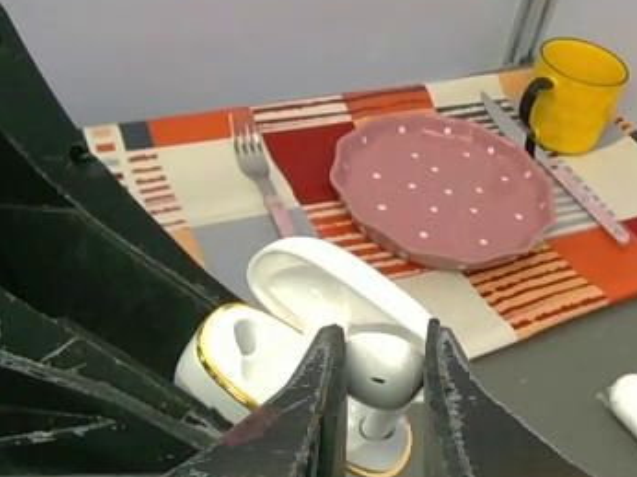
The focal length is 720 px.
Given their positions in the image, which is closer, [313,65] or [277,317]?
[277,317]

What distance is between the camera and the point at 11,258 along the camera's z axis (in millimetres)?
189

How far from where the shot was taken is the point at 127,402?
0.15 meters

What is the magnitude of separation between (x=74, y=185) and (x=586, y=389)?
16.61 inches

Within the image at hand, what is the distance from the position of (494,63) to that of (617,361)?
1.565 ft

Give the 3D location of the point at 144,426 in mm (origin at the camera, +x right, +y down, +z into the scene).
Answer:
(-35, 38, 151)

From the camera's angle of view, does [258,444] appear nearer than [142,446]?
Yes

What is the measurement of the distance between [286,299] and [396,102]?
1.873 ft

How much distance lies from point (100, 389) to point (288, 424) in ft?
0.22

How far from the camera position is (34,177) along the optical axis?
0.561ft

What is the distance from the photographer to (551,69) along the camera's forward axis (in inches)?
25.60

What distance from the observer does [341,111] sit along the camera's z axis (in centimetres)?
69.1

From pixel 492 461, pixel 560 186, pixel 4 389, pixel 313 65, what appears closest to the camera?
pixel 492 461

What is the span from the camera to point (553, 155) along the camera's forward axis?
698 mm

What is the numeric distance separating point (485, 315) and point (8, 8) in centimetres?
42.3

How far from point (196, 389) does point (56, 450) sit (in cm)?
3.2

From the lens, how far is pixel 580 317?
1.782 ft

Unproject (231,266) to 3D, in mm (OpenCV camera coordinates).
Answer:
(-63, 21, 545)

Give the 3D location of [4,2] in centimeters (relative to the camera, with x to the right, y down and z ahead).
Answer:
(-23.0, -17.4, 56.4)

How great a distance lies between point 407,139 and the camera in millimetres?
671

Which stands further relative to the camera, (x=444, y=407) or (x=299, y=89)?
(x=299, y=89)

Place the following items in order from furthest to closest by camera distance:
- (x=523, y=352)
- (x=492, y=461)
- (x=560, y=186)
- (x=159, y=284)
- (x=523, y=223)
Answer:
(x=560, y=186)
(x=523, y=223)
(x=523, y=352)
(x=159, y=284)
(x=492, y=461)

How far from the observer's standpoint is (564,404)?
48.4cm
